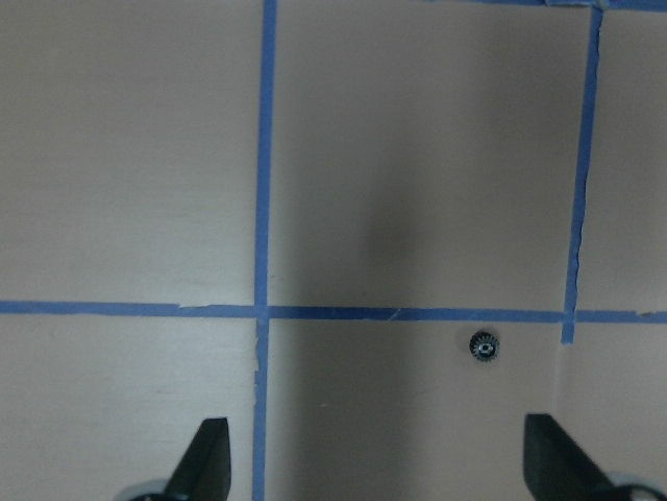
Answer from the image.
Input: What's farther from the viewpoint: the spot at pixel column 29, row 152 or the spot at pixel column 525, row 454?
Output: It's the spot at pixel column 29, row 152.
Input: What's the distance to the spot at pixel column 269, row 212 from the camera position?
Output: Maybe 366 millimeters.
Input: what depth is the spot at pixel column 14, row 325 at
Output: Estimated at 369 millimeters.
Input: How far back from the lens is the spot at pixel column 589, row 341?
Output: 386 millimeters.
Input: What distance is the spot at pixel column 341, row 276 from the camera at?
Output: Roughly 374 millimeters from the viewpoint.
